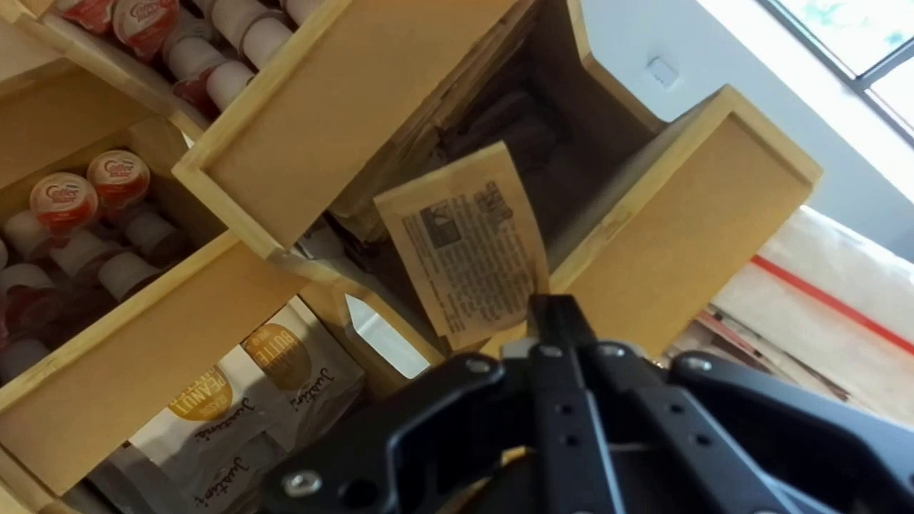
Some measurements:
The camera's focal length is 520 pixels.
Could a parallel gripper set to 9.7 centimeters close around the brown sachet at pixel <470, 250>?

yes

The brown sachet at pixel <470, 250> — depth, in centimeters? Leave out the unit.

17.8

